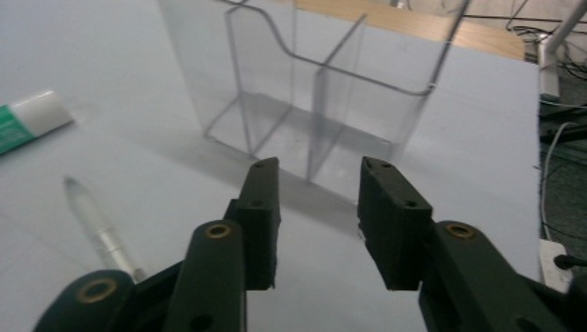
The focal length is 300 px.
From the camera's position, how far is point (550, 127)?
106.9cm

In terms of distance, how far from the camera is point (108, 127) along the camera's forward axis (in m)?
0.213

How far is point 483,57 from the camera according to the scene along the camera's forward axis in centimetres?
27.4

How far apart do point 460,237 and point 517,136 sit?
0.196 m

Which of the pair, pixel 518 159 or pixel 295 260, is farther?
pixel 518 159

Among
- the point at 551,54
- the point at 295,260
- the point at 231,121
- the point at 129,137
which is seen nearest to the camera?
the point at 295,260

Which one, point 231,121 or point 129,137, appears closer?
point 231,121

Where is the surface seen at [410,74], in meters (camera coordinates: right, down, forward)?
(0.102, -0.080, 0.258)

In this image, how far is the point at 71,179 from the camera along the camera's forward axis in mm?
187

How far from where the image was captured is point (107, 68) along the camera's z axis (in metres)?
0.255

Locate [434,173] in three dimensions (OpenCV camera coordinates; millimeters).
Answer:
(92, 5, 194)

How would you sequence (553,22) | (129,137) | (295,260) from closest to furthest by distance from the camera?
(295,260) < (129,137) < (553,22)

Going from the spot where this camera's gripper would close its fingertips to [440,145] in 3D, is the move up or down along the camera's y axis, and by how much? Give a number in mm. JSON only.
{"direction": "up", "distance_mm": 23}

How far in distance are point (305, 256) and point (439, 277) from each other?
100 mm

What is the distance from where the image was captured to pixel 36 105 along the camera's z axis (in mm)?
195

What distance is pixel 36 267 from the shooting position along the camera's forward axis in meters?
0.154

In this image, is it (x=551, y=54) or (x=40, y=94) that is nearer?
(x=40, y=94)

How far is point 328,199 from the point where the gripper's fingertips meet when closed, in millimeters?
71

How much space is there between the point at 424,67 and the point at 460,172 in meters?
0.114

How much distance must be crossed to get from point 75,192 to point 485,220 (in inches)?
9.66

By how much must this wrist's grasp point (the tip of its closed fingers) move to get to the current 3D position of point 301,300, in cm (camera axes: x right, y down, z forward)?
(-0.5, 5.8, 3.5)

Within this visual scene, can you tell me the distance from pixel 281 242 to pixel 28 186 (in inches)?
6.33

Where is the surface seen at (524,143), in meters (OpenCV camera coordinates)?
(0.164, -0.017, 0.211)

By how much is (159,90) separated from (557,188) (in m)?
1.167

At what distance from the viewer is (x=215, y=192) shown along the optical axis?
0.183m

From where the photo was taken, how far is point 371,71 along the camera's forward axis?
10.32 inches

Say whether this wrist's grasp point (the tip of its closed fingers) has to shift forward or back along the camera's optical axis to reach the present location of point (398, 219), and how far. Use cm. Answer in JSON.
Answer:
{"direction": "back", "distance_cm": 3.8}
